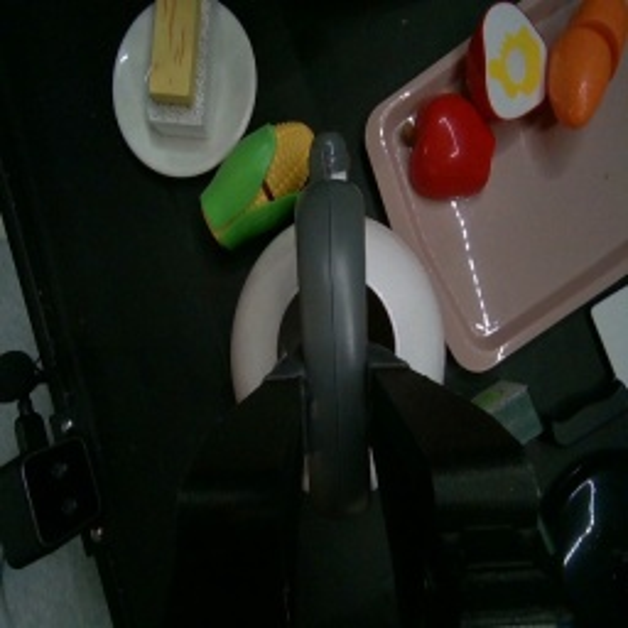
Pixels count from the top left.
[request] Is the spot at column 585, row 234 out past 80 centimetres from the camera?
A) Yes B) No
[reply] B
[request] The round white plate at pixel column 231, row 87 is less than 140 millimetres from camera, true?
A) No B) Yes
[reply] A
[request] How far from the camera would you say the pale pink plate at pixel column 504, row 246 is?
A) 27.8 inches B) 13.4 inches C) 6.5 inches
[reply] B
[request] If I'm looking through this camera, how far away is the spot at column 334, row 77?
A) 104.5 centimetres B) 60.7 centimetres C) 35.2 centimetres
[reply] C
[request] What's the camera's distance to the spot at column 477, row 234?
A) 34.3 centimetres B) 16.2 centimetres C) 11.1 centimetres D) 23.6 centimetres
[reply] A
